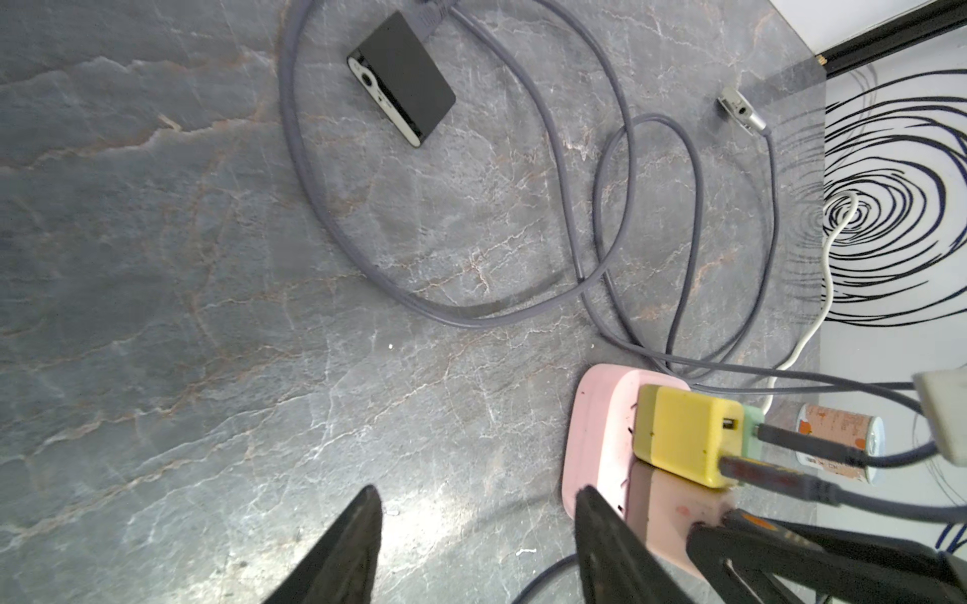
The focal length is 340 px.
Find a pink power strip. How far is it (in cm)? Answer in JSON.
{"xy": [599, 456], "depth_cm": 19.6}
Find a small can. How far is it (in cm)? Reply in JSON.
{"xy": [857, 431], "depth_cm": 38.8}
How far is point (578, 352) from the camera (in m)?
0.220
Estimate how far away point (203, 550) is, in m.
0.120
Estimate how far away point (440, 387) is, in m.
0.169
